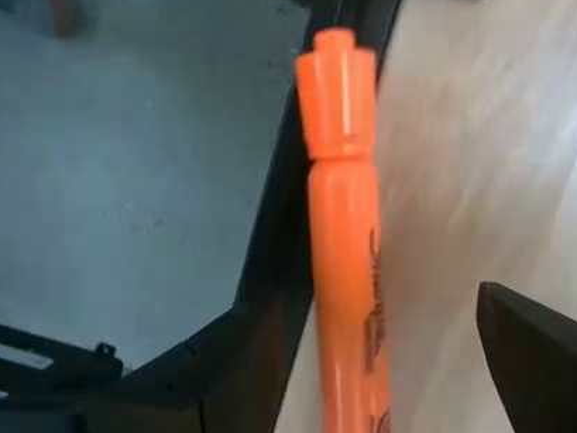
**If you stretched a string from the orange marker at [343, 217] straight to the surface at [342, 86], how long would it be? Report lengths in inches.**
1.2 inches

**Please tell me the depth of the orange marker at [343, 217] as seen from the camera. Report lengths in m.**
0.104 metres

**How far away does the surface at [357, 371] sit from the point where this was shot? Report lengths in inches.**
4.3 inches

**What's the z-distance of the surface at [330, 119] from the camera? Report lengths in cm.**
10.2 centimetres

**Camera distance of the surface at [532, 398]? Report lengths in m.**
0.077 metres

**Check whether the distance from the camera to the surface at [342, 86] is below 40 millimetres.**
no

